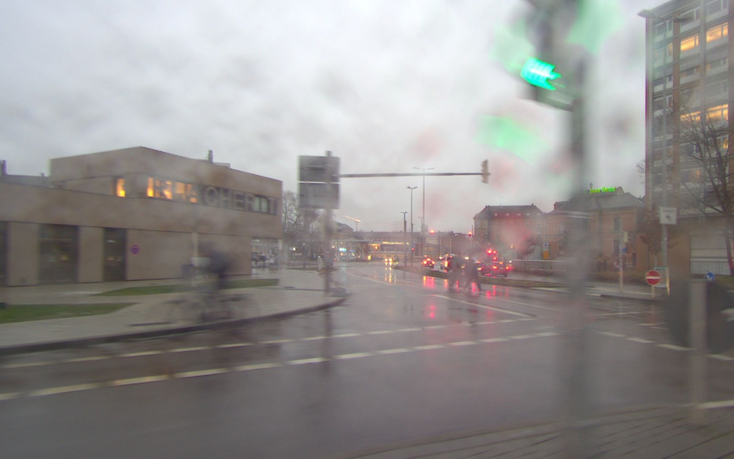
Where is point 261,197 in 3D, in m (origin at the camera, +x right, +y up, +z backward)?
(-8.43, 2.46, -35.90)

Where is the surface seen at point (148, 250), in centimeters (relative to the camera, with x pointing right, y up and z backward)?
(-1293, -123, -2672)

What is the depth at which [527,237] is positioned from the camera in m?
57.1

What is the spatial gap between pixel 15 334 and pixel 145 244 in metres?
19.7

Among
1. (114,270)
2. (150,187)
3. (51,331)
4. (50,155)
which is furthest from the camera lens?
(50,155)

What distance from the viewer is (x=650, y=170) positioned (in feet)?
62.6

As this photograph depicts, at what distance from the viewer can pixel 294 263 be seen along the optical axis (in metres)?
57.7

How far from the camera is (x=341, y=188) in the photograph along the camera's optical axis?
817 inches

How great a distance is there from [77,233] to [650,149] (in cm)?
2803

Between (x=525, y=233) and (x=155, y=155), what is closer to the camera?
(x=155, y=155)

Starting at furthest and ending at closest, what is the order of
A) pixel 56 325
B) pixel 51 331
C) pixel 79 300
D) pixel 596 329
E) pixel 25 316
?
pixel 596 329 > pixel 79 300 > pixel 25 316 > pixel 56 325 > pixel 51 331

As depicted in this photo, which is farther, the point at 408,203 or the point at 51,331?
the point at 408,203

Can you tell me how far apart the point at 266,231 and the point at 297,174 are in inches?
650

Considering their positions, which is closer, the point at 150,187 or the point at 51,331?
the point at 51,331

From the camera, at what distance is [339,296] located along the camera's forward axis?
1557 cm

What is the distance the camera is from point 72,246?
2323 cm

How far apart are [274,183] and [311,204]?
1729cm

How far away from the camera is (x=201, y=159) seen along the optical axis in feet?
99.5

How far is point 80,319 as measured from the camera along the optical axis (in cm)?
1013

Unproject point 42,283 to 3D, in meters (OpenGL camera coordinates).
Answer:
(-14.60, -2.34, -20.45)

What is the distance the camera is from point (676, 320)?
3.48 metres

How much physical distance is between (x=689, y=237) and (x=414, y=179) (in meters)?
58.3

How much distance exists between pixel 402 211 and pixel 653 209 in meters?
57.6
